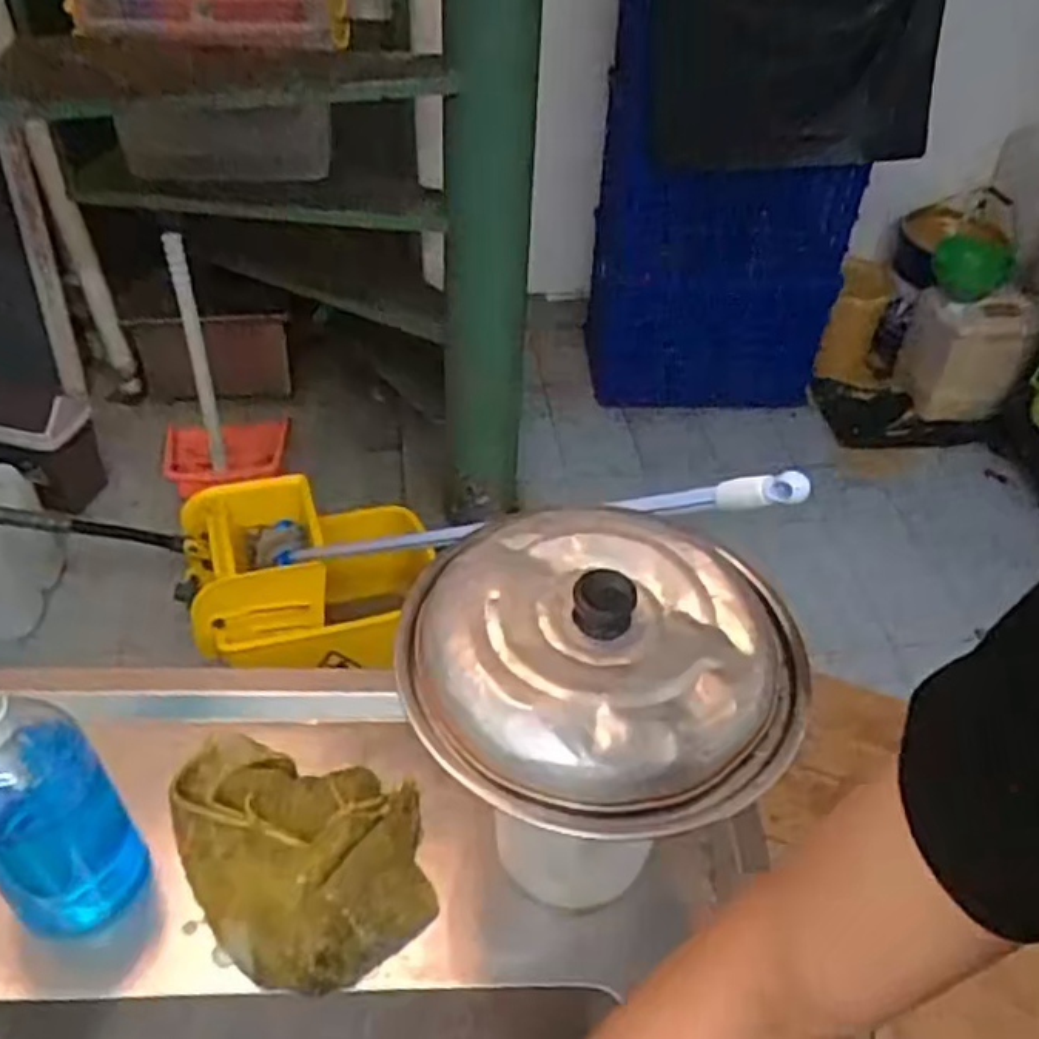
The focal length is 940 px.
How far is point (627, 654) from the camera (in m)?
0.53
